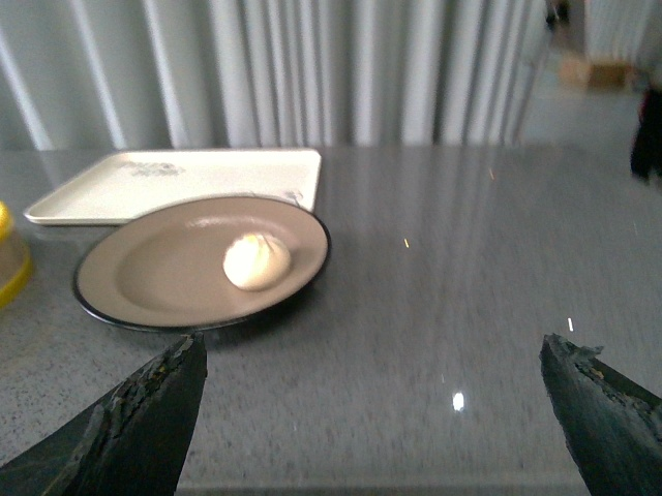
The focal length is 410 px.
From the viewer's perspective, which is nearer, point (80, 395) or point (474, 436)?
point (474, 436)

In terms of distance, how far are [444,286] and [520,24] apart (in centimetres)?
54.9

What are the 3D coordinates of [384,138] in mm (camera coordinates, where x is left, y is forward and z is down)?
(-105, 819, -228)

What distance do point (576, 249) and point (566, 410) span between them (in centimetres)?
42.6

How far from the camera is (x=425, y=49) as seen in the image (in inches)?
28.16

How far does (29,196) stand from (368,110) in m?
0.571

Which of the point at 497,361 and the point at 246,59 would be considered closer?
the point at 497,361

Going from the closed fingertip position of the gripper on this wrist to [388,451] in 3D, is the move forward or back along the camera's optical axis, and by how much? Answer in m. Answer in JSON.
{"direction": "forward", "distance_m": 0.150}

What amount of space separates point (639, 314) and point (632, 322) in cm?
1.7

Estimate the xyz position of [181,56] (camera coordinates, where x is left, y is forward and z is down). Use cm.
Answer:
(26.1, 71.0, -34.2)

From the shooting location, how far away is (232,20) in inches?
26.73

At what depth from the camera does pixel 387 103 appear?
2.566ft

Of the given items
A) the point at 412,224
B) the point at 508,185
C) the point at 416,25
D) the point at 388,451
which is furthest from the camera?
the point at 416,25

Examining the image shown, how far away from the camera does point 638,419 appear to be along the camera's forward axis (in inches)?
2.82

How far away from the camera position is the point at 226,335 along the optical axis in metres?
0.340

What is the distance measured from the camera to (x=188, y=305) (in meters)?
0.347

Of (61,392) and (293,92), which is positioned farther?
(293,92)

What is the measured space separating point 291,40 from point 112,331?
0.572 meters

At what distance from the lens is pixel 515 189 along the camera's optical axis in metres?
0.599

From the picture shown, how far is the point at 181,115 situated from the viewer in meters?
0.754

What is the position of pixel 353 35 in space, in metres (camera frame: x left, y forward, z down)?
(-0.038, 0.720, -0.383)

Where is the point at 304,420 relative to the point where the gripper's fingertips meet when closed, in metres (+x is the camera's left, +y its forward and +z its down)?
(0.026, 0.169, 0.087)

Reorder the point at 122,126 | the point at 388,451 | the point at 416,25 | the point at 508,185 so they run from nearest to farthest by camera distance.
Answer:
the point at 388,451, the point at 508,185, the point at 416,25, the point at 122,126

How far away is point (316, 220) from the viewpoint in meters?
0.405

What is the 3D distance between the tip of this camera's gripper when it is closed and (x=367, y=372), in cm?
21.4

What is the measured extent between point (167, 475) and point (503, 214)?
1.716 ft

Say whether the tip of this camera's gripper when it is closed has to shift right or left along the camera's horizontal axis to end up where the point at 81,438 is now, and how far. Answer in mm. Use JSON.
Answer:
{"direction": "left", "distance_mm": 47}
